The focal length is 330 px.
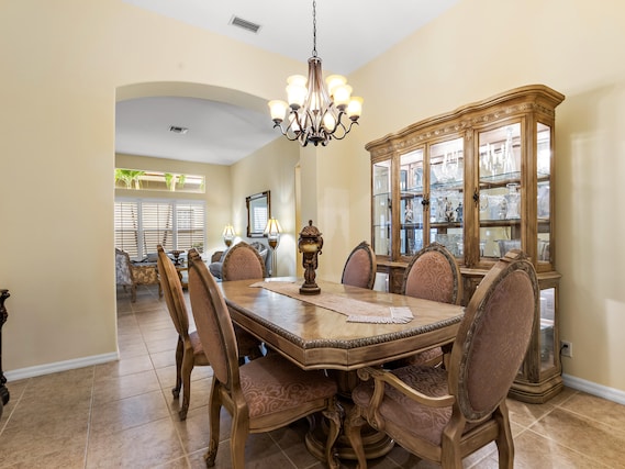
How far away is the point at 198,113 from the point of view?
5.28 meters

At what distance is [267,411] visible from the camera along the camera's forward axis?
1404mm

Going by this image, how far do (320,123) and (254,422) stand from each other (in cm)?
205

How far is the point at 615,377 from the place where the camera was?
7.16 ft

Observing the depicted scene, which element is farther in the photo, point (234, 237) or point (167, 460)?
point (234, 237)

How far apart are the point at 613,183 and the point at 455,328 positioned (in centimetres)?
164

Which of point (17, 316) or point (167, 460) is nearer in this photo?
point (167, 460)

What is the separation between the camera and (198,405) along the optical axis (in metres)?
2.26

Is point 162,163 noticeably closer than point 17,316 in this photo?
No

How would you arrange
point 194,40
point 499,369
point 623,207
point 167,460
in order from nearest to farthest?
point 499,369 < point 167,460 < point 623,207 < point 194,40

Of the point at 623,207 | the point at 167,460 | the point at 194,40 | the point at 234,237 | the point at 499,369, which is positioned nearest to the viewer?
the point at 499,369

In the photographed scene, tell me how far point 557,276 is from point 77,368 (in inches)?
155

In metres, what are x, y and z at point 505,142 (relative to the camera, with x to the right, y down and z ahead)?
(1.41, -0.67, 2.38)

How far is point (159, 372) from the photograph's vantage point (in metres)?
2.80

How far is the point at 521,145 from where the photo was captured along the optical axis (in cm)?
225

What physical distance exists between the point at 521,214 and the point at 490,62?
4.76 feet

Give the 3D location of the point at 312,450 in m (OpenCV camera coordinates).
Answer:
(0.00, 1.14, 1.73)

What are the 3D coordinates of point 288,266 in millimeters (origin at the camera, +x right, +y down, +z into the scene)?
(-457, 606, 6250)

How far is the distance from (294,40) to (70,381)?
3.84m

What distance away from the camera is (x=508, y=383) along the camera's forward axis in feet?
3.89

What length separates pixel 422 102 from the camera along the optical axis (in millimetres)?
3383

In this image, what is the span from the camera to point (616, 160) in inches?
84.8

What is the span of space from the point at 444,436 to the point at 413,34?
12.1 ft
